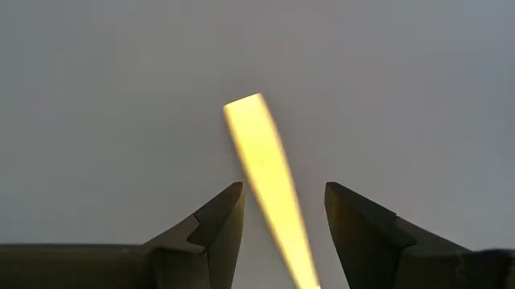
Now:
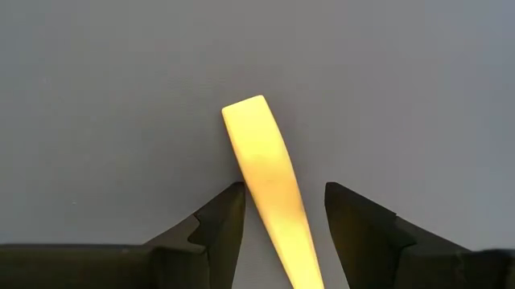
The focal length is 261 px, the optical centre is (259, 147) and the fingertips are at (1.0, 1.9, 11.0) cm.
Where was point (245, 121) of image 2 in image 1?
[241, 118]
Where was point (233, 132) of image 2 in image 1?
[234, 130]
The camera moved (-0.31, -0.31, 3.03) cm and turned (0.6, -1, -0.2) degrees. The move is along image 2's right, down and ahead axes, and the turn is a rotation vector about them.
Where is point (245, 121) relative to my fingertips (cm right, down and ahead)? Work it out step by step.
Same point in image 1: (241, 118)
Lens distortion: small
Corrected for the turn = (241, 118) rotated by (-0.6, 1, 0.2) degrees = (246, 121)
Shift in x = 246 - 245 = 1 px, too small to triangulate
Estimated depth ≈ 9.3 cm
Right of the camera = (x - centre x) · depth / focal length = (245 - 259) · 9.3 / 261 = -0.5 cm
Down from the camera = (y - centre y) · depth / focal length = (121 - 147) · 9.3 / 261 = -0.9 cm
Offset = (right, down, depth) - fingertips = (-0.5, -0.9, 9.3) - (1.0, 1.9, 11.0) = (-1.5, -2.8, -1.7) cm
Between the fingers? no
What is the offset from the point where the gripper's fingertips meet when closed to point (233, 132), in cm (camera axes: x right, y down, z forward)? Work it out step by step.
Same point in image 1: (234, 130)
Lens distortion: small
Corrected for the turn = (234, 130) rotated by (-0.6, 1, 0.2) degrees = (239, 133)
Shift in x = 239 - 233 = 6 px, too small to triangulate
Estimated depth ≈ 9.3 cm
Right of the camera = (x - centre x) · depth / focal length = (233 - 259) · 9.3 / 261 = -0.9 cm
Down from the camera = (y - centre y) · depth / focal length = (132 - 147) · 9.3 / 261 = -0.5 cm
Offset = (right, down, depth) - fingertips = (-0.9, -0.5, 9.3) - (1.0, 1.9, 11.0) = (-1.9, -2.4, -1.7) cm
Between the fingers? no
